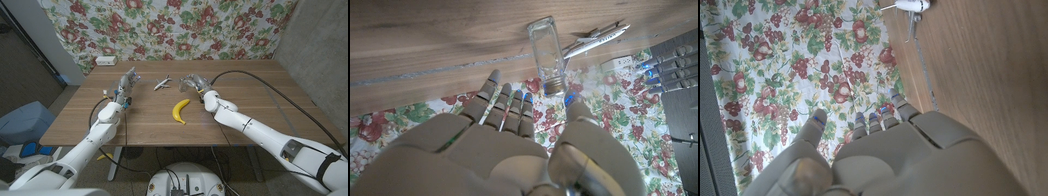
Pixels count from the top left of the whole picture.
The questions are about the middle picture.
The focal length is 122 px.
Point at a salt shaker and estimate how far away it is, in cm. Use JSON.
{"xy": [547, 56], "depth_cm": 16.6}
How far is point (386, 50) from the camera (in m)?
0.143
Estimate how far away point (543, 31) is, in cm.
16.1
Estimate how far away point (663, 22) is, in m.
0.305
